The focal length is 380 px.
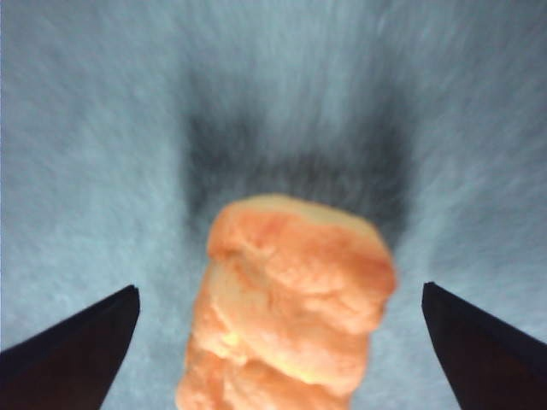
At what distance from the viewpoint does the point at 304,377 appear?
10.9cm

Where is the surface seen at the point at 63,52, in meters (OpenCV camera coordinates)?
(-0.080, -0.056, 0.143)

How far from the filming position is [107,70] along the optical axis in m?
0.14

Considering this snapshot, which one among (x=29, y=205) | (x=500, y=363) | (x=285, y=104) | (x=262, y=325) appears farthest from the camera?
(x=29, y=205)

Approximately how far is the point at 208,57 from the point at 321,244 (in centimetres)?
7.8

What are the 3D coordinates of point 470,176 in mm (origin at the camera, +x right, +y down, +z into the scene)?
(63, -9, 128)

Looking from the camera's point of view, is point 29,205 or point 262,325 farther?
point 29,205

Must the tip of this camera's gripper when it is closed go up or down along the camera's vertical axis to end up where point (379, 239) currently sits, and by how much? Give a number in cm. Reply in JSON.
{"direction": "up", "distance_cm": 1.9}

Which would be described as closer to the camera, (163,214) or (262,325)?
(262,325)

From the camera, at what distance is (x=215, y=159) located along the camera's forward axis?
0.463 feet

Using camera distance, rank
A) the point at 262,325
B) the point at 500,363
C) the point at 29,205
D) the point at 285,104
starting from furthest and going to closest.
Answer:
the point at 29,205 → the point at 285,104 → the point at 262,325 → the point at 500,363

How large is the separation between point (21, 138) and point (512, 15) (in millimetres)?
179

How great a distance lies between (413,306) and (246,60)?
0.347 ft

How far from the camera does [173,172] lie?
5.70 inches

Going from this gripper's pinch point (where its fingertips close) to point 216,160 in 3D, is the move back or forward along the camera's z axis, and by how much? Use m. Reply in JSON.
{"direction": "forward", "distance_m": 0.018}

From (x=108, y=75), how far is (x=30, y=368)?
104 mm

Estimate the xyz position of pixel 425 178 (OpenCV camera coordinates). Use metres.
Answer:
(0.049, -0.008, 0.131)

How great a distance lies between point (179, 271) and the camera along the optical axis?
15.3 cm

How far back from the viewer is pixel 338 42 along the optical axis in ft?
0.42

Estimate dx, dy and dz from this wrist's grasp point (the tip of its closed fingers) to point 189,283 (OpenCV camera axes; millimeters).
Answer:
(-37, 2, 30)

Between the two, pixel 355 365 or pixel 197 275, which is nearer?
pixel 355 365

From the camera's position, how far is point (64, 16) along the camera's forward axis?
0.14 meters

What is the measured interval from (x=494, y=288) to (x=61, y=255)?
0.17 m

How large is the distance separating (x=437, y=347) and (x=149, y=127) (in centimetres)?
12.1

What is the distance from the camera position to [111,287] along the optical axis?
0.524 feet

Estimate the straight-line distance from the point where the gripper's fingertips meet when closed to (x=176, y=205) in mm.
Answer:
56

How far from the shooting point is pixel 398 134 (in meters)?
0.13
